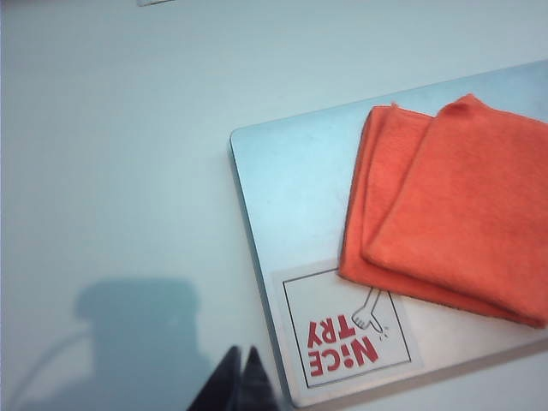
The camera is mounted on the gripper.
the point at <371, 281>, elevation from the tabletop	3cm
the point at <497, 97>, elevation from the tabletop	2cm
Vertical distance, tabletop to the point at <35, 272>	0cm
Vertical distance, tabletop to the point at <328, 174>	2cm
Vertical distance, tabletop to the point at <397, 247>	4cm
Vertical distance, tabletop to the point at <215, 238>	0cm
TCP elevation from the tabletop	22cm
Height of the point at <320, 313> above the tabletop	2cm
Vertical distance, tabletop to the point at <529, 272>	4cm
